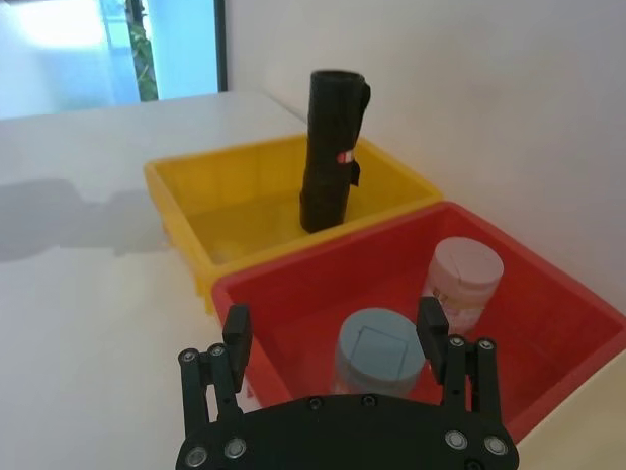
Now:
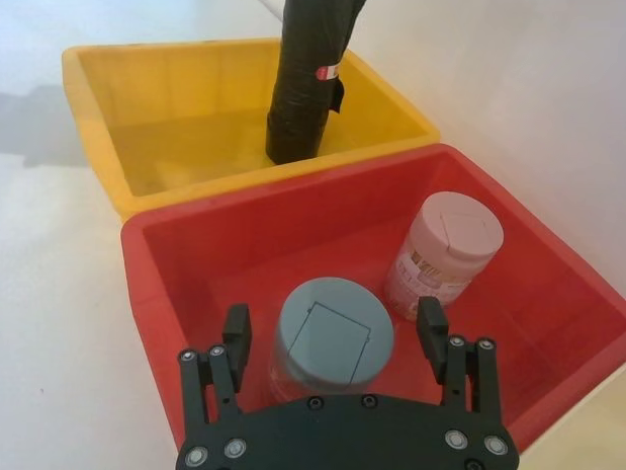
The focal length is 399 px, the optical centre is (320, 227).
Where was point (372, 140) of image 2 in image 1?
[387, 204]
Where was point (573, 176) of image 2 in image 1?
[559, 214]
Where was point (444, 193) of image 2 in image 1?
[451, 239]
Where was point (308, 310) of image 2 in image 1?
[359, 332]
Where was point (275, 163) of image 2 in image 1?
[309, 232]
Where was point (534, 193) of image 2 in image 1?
[531, 232]
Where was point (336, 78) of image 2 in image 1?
[353, 160]
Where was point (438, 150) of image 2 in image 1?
[442, 206]
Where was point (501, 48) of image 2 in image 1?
[480, 120]
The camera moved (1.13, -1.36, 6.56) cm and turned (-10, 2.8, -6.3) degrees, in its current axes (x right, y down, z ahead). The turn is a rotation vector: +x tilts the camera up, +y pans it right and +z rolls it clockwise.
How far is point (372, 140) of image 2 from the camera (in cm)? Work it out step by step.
In image 1: (387, 204)
Lens distortion: small
Corrected for the turn = (387, 204) rotated by (10, -2.8, 6.3) degrees = (374, 140)
Disparity in x = 374 - 372 = 2 px, too small to triangulate
Depth ≈ 35.8 cm
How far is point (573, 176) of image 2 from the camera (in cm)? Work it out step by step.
In image 1: (559, 214)
Lens distortion: small
Corrected for the turn = (559, 214) rotated by (10, -2.8, 6.3) degrees = (540, 170)
Disparity in x = 540 - 573 = -33 px
Pixels from centre = 540 - 320 = 220 px
Depth = (focal length · move right - pixels from centre · move ahead) / disparity = (399 · 1.13 - 220 · 6.56) / (-33) = (450.87 - 1443.2) / (-33) = -992.33 / (-33) = 30.1 cm
